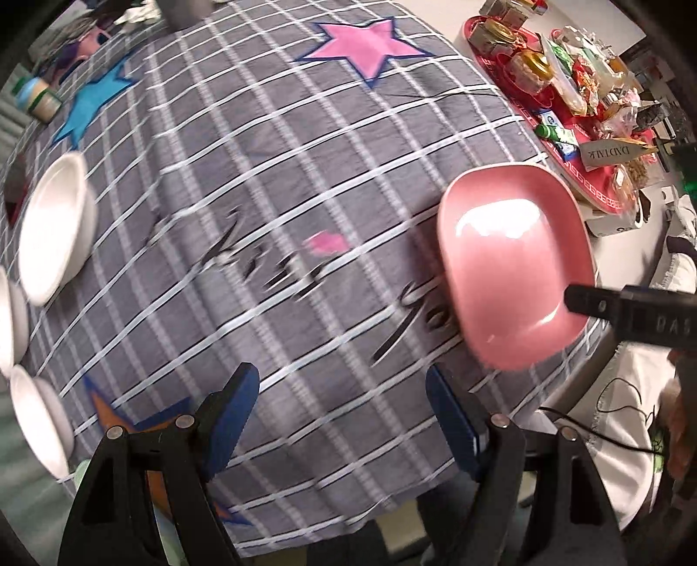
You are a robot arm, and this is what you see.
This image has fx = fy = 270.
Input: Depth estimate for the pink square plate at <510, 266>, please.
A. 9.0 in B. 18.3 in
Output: A.
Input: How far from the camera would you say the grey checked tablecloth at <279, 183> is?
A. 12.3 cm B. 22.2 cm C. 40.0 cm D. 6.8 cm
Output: B.
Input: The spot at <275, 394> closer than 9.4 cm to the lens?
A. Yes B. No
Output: B.
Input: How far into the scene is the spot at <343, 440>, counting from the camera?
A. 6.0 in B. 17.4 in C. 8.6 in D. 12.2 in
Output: C.
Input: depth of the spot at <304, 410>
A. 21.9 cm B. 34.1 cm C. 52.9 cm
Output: A.
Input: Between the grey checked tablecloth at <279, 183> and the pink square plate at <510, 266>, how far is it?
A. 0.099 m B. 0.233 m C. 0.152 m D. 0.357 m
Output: B.
